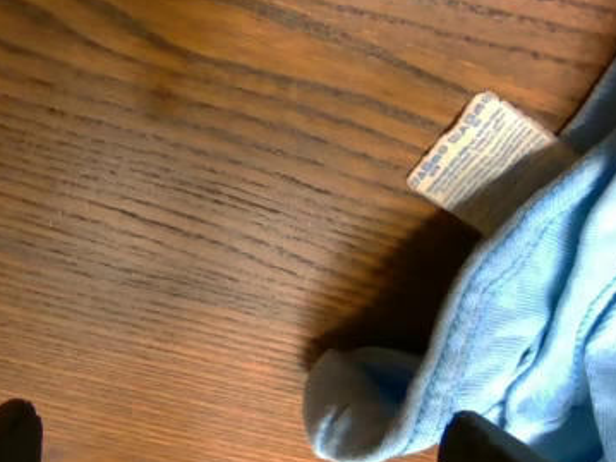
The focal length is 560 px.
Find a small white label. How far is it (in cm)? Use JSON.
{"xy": [481, 153], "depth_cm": 12.5}
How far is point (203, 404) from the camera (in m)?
0.179
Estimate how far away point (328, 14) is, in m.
0.109
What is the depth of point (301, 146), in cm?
12.6
